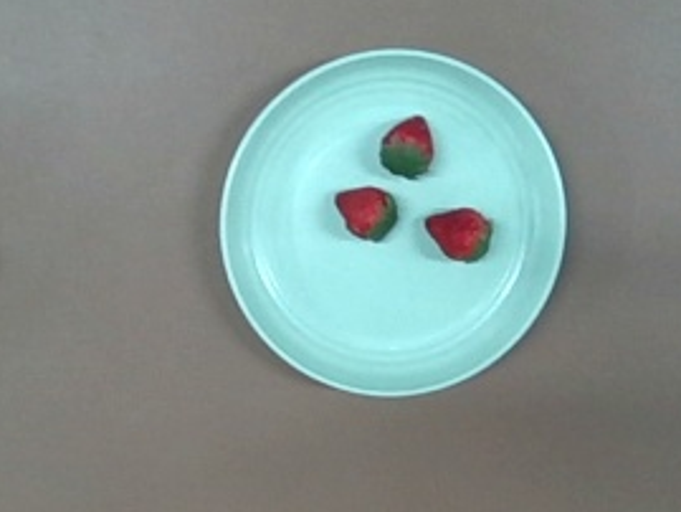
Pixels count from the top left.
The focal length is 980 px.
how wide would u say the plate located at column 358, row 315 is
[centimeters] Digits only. 20
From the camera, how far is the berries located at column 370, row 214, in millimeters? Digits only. 554
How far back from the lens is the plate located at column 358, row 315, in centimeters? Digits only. 59
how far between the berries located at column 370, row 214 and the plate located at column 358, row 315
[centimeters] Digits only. 7
